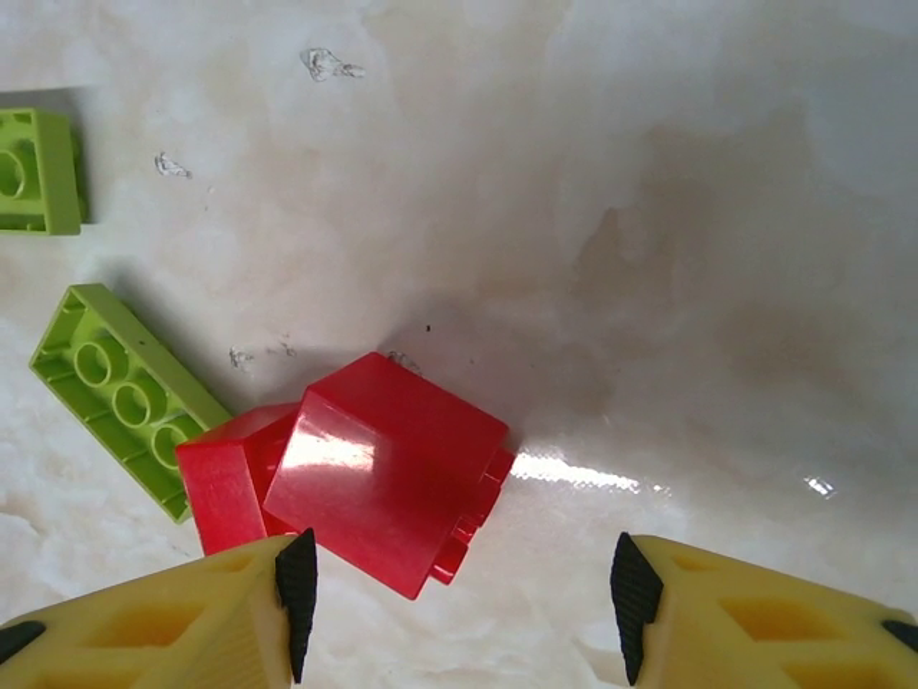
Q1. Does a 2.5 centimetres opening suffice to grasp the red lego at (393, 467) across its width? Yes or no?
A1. no

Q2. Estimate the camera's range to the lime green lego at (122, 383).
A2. 15.0 centimetres or so.

